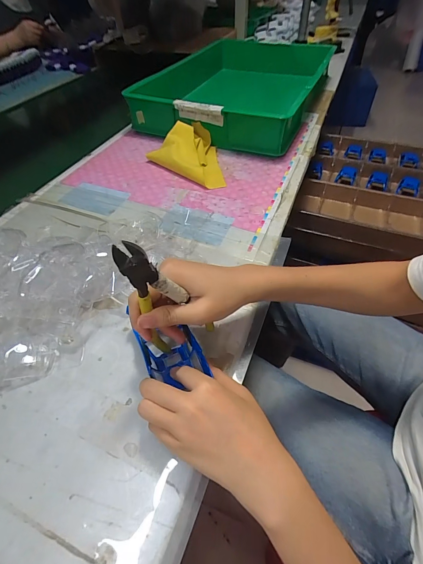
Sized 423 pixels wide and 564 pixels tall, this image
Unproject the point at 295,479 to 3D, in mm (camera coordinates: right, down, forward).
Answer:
(59, 137, 199)

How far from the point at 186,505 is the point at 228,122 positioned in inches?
23.06

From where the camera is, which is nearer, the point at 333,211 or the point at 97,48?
the point at 333,211

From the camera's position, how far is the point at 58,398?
0.906 ft

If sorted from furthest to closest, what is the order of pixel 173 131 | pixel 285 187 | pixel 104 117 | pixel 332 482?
pixel 104 117 > pixel 173 131 > pixel 285 187 > pixel 332 482

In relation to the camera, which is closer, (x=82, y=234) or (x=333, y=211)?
(x=82, y=234)

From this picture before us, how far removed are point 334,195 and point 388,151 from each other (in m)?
0.343

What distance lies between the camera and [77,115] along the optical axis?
1.121 m

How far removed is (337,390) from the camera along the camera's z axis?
1001 millimetres

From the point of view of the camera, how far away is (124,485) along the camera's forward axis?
0.230 metres

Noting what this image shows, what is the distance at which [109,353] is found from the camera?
30.7cm

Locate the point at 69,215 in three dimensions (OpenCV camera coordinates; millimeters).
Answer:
(-228, -106, 459)

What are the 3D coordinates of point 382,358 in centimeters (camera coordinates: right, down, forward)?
(29.8, 13.4, 49.7)

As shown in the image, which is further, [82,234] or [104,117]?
[104,117]

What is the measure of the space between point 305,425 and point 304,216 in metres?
0.469

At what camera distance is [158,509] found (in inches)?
8.69

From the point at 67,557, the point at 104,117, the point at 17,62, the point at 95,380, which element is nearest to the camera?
the point at 67,557

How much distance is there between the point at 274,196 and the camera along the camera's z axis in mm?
489

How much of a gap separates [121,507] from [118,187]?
0.456m

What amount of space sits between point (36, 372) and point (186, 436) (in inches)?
7.26

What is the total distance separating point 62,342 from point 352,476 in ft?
1.333

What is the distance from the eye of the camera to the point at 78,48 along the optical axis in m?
1.034

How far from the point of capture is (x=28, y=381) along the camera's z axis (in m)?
0.289
